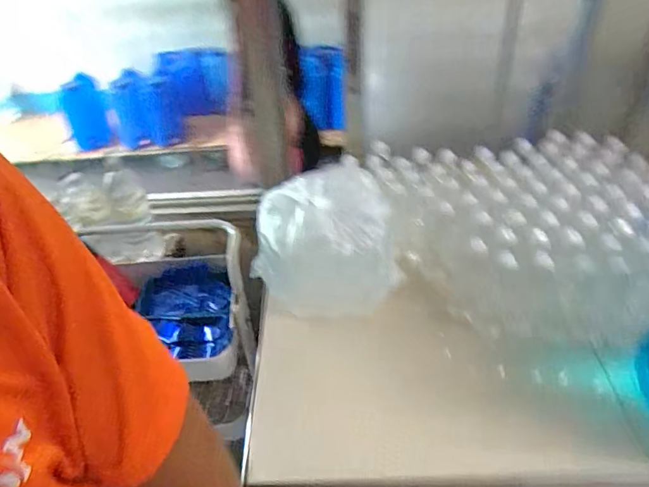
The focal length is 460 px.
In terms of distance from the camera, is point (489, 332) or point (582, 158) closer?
point (489, 332)

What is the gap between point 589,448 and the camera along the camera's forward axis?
2.467 feet

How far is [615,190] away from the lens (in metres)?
0.892

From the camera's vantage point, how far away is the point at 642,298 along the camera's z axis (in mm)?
772

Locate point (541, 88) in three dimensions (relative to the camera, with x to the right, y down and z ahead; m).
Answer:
(0.927, -0.662, 1.982)

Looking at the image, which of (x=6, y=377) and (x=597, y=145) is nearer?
(x=6, y=377)

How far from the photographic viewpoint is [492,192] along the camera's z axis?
2.959ft

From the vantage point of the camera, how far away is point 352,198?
821 millimetres

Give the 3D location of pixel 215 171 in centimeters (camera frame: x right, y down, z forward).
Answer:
(-68.0, -44.7, 288.6)

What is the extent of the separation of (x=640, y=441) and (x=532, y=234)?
14.41 inches

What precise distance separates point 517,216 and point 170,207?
91.4 cm

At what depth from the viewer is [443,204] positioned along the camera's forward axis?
2.820ft

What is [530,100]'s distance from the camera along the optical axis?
2070 mm

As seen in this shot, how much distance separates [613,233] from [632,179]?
0.648ft

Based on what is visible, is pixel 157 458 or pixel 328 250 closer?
pixel 157 458

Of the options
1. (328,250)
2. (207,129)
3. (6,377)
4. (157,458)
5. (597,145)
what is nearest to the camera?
(6,377)

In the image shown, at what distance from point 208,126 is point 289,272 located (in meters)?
2.138

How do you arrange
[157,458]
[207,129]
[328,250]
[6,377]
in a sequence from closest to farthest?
[6,377]
[157,458]
[328,250]
[207,129]

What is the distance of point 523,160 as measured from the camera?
991 millimetres

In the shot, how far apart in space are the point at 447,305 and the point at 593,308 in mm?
248

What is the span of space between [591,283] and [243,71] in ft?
4.601

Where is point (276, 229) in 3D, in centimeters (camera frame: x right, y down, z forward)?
(-8.7, -2.5, 84.1)

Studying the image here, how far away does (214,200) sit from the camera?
132.4cm
